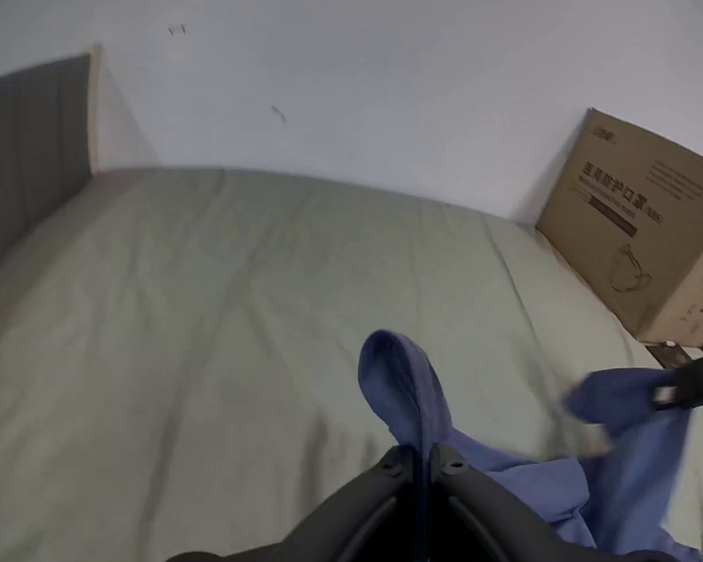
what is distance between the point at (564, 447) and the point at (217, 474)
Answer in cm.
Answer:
40.9 cm.
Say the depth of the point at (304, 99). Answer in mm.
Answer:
785 mm.
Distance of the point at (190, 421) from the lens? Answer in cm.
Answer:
29.0 cm.
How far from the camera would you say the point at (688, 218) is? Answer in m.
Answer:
0.454 m.
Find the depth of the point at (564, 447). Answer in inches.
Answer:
12.3 in.
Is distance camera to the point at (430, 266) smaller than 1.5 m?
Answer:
Yes.
